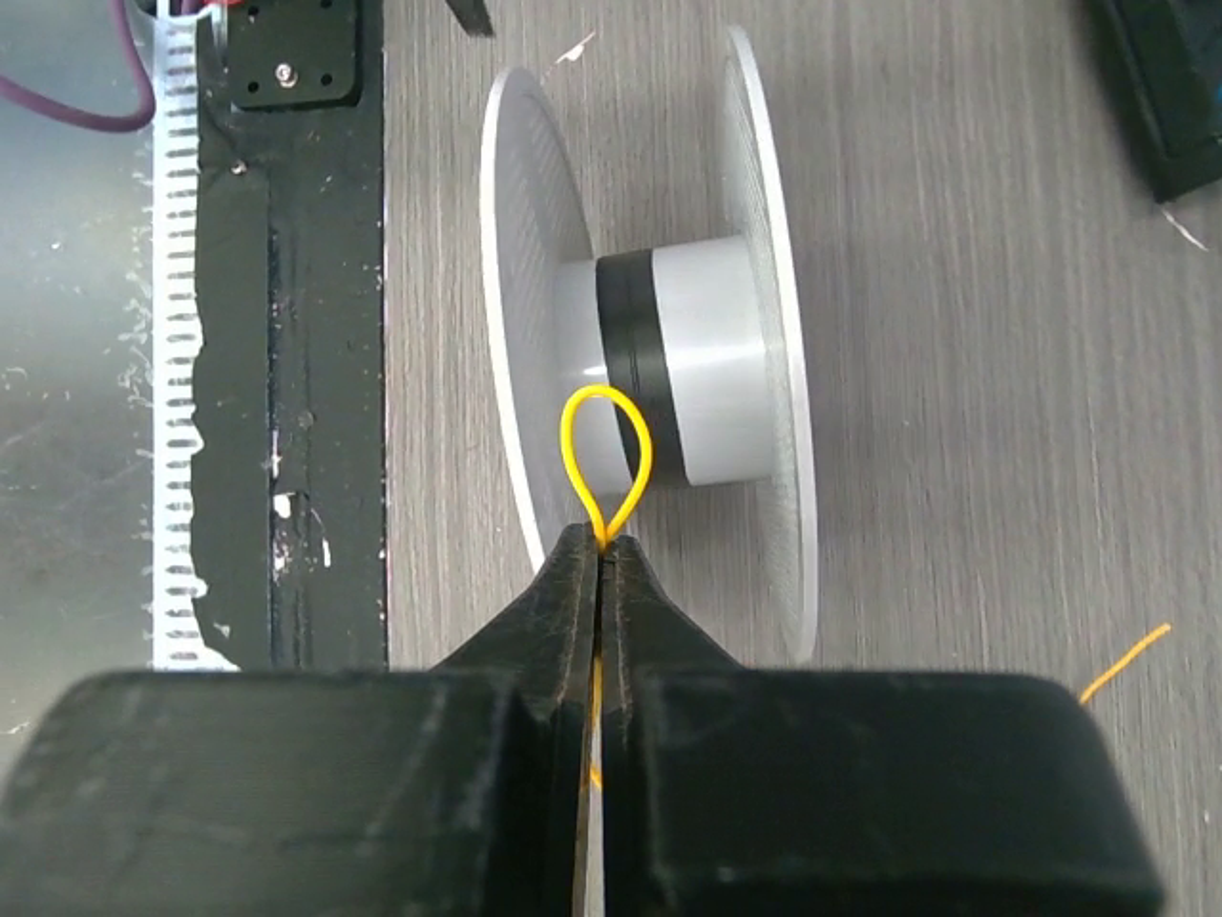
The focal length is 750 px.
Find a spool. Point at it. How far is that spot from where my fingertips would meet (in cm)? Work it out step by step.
Where the fingertips would meet: pixel (599, 548), depth ≈ 14.9 cm
Spool: pixel (690, 325), depth ≈ 21.8 cm
Forward = object depth - fingertip depth = 21.8 - 14.9 = 6.9 cm
Right of the fingertips ≈ 2.5 cm
Down from the fingertips ≈ -5.6 cm
Total distance = sqrt(forward^2 + right^2 + down^2) = sqrt(6.9^2 + 2.5^2 + (-5.6)^2) = 9.2 cm
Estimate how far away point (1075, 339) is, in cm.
33.3
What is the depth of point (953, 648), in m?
0.336
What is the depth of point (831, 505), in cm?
34.5
